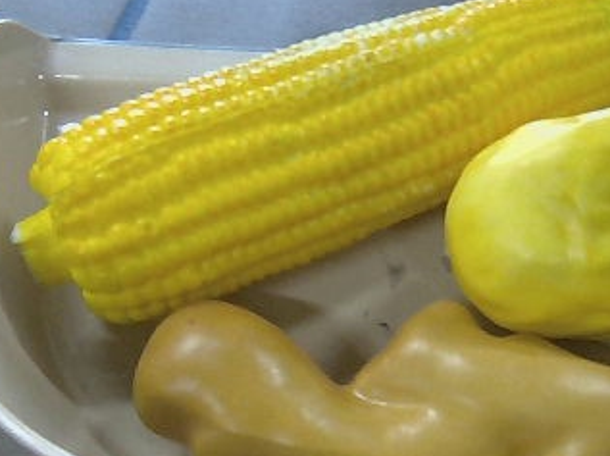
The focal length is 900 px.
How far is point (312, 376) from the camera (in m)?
0.19
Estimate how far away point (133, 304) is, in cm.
20.6
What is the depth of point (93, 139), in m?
0.20
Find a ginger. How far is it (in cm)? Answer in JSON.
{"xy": [458, 412], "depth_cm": 18.4}
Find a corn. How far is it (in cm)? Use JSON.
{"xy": [245, 172], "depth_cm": 20.3}
